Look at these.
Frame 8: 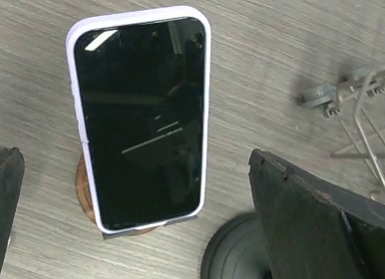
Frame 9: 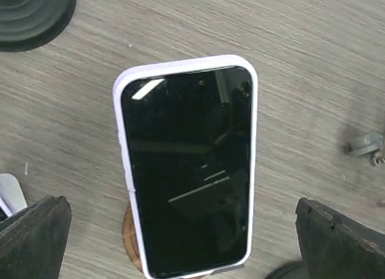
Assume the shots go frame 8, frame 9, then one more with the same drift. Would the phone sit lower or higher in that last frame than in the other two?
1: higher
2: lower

2

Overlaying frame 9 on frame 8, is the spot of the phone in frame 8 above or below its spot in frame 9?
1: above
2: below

1

